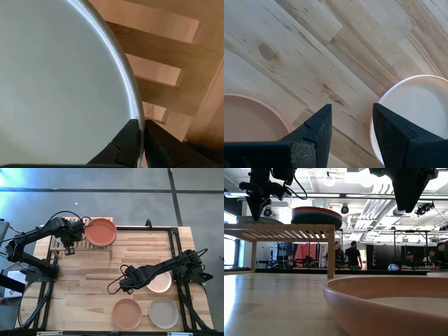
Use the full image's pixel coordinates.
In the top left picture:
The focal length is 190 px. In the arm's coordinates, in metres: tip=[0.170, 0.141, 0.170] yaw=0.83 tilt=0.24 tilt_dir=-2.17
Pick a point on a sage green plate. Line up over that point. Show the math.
Sage green plate: at (26, 77)
Spot straight below the gripper: (144, 125)
Error right in the picture: about -0.082 m
Error up in the picture: about 0.024 m
Picture right, in the arm's axes = (cos(yaw), sin(yaw)) = (cos(0.83), sin(0.83)) = (0.675, 0.738)
Picture up, in the arm's axes = (-sin(yaw), cos(yaw)) = (-0.738, 0.675)
Move = error right * picture right + error up * picture up = -0.082 * (0.675, 0.738) + 0.024 * (-0.738, 0.675) = (-0.073, -0.044) m
Goal = tip + move = (0.170, 0.141) + (-0.073, -0.044) = (0.097, 0.097) m
Distance to move = sqrt((-0.073)^2 + (-0.044)^2) = 0.085 m
Already lined up (within 0.02 m)? 0.085 >= 0.02, so no
